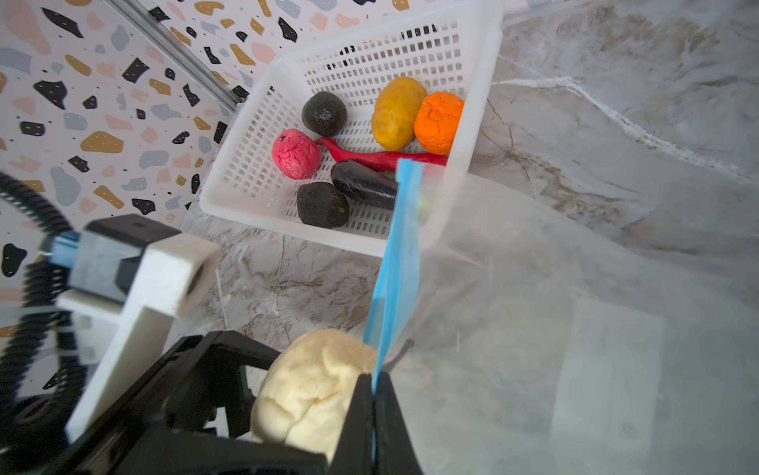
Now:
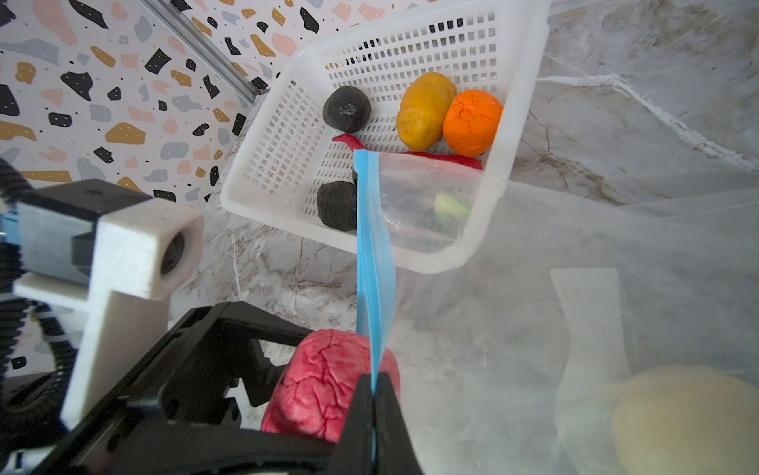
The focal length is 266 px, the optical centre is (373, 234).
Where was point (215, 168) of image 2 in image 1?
[196, 175]
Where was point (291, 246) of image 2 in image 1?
[272, 248]
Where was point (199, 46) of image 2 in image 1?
[179, 55]
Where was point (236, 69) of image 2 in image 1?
[216, 78]
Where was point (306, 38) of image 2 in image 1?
[285, 47]
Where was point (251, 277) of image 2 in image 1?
[233, 281]
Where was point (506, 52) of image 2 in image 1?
[469, 57]
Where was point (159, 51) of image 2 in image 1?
[137, 60]
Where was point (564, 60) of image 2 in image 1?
[524, 65]
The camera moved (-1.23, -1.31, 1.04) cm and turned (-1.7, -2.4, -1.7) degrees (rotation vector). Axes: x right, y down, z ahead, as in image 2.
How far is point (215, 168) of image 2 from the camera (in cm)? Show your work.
In image 1: (196, 175)
Lens distortion: small
Corrected for the turn = (196, 175) rotated by (1.7, 2.4, 1.7) degrees = (212, 163)
Disparity in y = 163 - 168 = -5 px, too small to triangulate
Depth ≈ 67.3 cm
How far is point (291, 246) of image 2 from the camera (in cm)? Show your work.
In image 1: (272, 248)
Lens distortion: small
Corrected for the turn = (272, 248) rotated by (1.7, 2.4, 1.7) degrees = (284, 237)
Disparity in y = 237 - 246 = -9 px, too small to triangulate
Depth ≈ 41.4 cm
